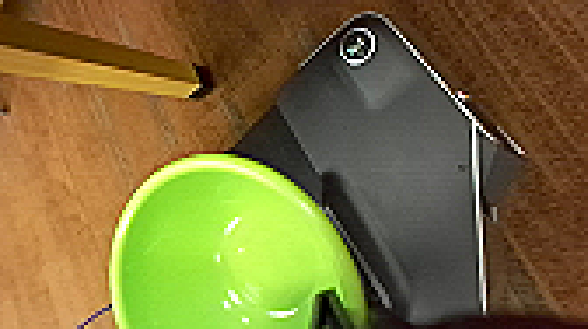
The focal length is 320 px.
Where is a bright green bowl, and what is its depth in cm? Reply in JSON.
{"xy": [232, 250], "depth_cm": 16.3}
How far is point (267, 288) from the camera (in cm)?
15.8
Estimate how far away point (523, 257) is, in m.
0.61
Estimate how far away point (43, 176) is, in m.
1.71
